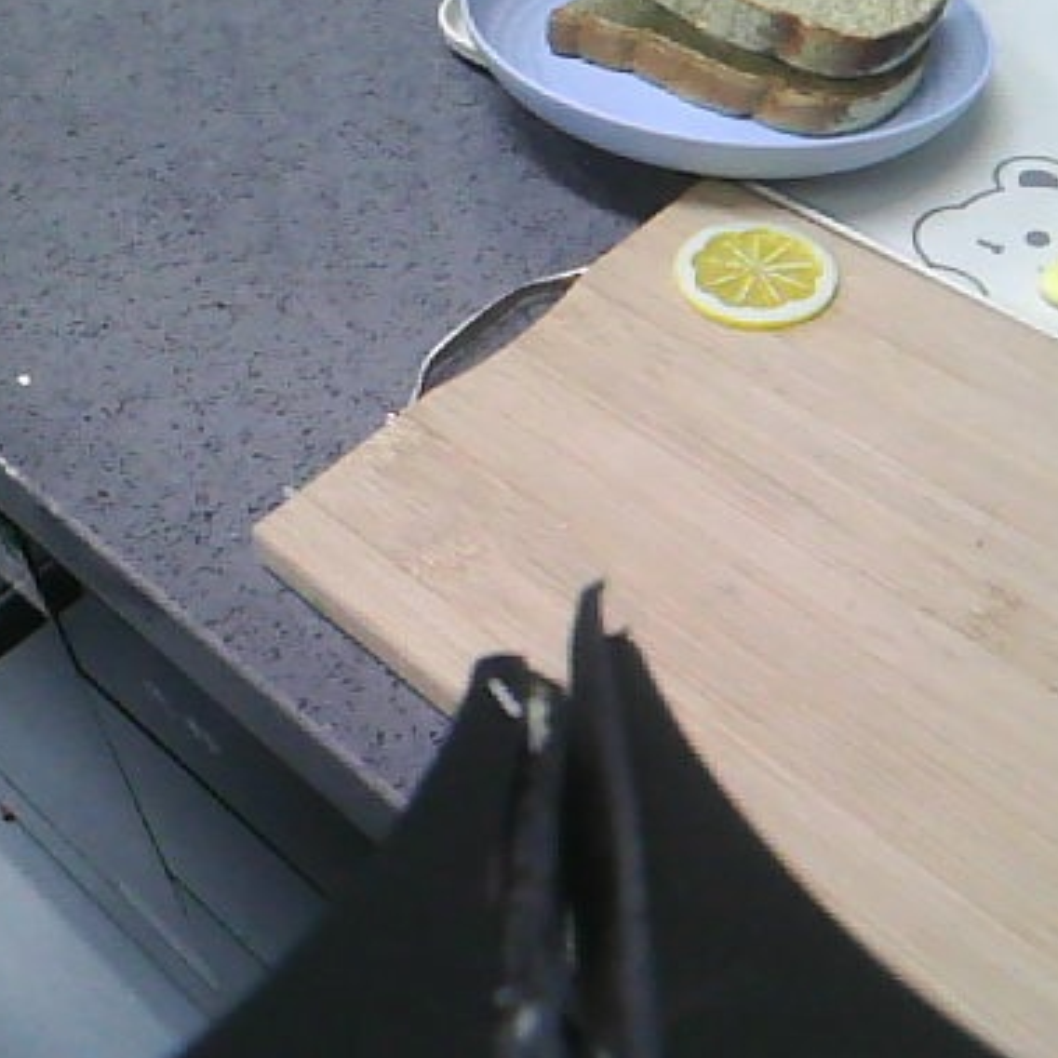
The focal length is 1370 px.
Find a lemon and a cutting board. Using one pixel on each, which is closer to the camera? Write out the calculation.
Lemon: at (752, 272), depth: about 49.5 cm
Cutting board: at (1056, 668), depth: about 38.1 cm
Depths: 38.1 < 49.5
Closer: cutting board
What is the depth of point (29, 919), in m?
1.217
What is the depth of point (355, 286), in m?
0.521
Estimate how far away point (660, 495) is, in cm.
42.7
